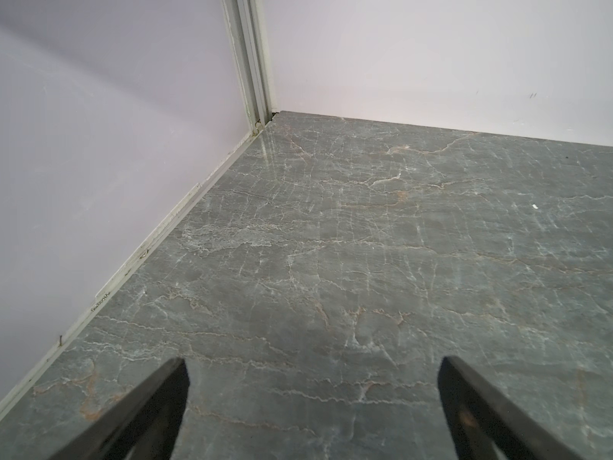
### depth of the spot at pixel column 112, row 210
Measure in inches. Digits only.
10.4

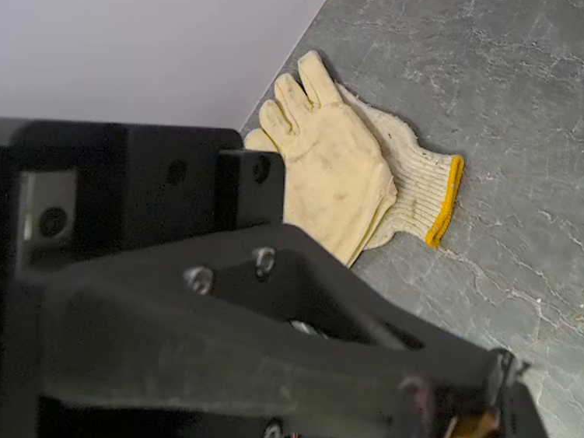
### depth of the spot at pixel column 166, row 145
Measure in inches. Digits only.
5.3

